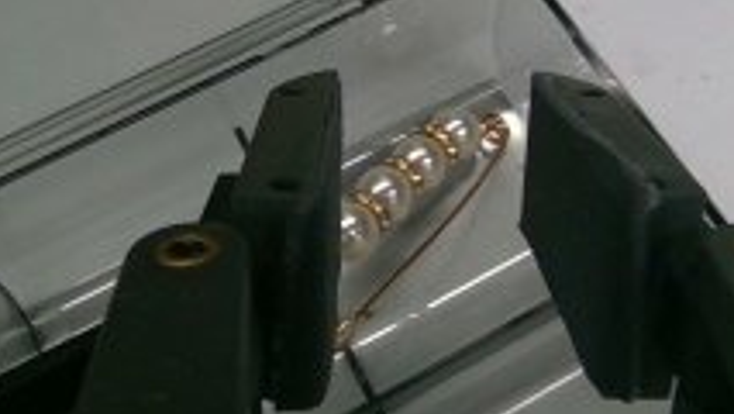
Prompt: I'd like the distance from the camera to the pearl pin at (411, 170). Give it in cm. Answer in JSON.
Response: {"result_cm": 16.0}

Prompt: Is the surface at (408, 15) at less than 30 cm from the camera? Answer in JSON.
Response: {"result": true}

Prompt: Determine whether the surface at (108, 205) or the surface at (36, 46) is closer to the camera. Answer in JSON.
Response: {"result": "surface at (108, 205)"}

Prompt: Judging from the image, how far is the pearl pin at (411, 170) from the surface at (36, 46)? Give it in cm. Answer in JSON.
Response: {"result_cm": 10.3}

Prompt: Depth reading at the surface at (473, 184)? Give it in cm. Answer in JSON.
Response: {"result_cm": 16.5}

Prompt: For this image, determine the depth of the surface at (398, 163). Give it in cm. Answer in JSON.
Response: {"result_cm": 16.0}

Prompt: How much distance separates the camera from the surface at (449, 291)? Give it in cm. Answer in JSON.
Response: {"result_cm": 15.8}

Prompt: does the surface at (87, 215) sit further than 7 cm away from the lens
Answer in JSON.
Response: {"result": true}

